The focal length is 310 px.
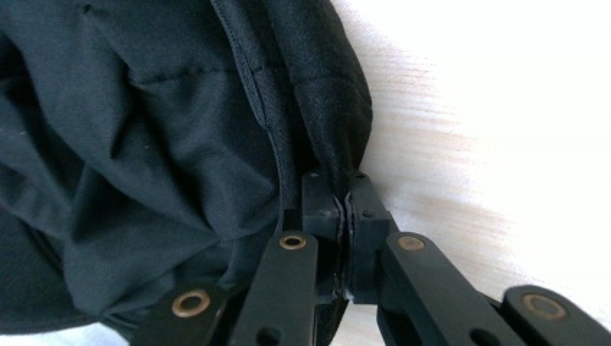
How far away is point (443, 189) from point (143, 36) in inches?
4.62

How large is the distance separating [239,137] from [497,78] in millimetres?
95

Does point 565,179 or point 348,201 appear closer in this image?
point 348,201

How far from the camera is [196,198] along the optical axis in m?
0.11

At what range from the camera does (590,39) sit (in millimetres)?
100

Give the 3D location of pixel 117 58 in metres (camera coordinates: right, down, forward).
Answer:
(-0.047, -0.029, 0.078)

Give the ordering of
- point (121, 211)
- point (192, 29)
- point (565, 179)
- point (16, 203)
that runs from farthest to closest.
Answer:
point (16, 203) → point (121, 211) → point (565, 179) → point (192, 29)

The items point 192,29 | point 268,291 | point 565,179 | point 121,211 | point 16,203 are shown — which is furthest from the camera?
point 16,203

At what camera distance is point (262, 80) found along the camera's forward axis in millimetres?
78

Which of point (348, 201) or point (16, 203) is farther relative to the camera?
point (16, 203)

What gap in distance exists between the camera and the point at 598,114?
0.10m

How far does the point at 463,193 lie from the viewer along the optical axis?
127mm

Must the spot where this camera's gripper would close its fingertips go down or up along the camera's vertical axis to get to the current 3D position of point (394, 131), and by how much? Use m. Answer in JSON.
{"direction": "up", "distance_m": 0.024}

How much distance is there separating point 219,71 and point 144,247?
0.291 ft

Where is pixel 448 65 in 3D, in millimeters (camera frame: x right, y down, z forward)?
(55, -41, 118)

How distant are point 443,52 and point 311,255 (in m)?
0.10

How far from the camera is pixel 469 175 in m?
0.12

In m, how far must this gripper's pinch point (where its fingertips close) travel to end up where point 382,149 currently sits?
0.04

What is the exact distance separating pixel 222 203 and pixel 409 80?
0.284 ft

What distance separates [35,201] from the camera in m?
0.17

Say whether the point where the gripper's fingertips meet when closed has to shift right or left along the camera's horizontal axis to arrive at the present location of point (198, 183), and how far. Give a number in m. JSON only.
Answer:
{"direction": "left", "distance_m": 0.043}

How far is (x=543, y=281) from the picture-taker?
0.12 metres

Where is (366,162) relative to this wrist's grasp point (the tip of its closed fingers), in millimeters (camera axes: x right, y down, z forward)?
(19, -11, 27)

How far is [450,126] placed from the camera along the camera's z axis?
0.403 feet

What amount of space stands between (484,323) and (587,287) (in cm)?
10.4

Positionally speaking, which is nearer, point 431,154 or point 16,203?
point 431,154

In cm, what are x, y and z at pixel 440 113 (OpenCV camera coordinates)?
(5.3, -2.3, 12.3)
